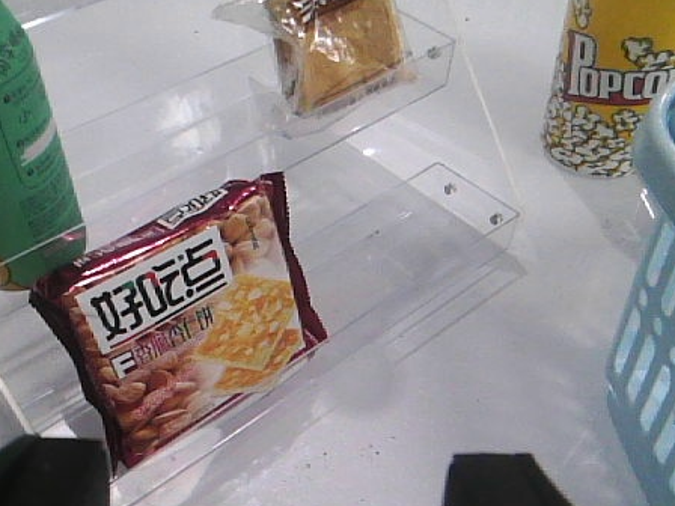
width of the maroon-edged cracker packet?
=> 135 millimeters
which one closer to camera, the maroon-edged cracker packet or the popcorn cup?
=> the maroon-edged cracker packet
